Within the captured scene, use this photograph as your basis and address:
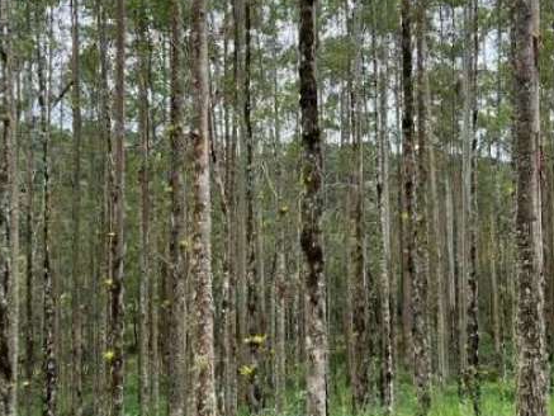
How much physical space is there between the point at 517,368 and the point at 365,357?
9.41 metres

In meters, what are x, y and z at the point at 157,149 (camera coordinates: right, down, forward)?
(-3.54, -1.75, 23.25)

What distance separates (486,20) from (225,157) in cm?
892

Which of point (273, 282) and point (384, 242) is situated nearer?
point (384, 242)

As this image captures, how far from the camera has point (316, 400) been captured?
294 inches

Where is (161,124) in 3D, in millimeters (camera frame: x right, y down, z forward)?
(-3575, -2575, 24241)

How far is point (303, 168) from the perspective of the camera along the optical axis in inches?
301

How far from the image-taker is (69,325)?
3293 centimetres

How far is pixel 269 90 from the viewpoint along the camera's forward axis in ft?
77.6

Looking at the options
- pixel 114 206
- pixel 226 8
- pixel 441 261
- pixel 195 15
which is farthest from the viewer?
pixel 441 261

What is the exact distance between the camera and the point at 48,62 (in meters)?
21.3

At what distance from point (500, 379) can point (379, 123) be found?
279 inches

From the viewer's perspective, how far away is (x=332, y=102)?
27594 millimetres

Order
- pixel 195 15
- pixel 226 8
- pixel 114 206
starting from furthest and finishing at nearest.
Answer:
pixel 226 8 → pixel 114 206 → pixel 195 15

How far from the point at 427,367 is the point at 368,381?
14.0 ft

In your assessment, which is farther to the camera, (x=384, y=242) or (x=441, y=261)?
(x=441, y=261)

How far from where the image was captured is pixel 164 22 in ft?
54.5

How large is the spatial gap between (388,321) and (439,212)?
16.6 meters

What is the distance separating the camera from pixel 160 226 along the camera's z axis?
30.1m

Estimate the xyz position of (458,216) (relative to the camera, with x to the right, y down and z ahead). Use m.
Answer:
(6.45, 0.29, 28.00)

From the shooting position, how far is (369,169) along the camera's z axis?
113 feet

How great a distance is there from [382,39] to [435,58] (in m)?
6.20
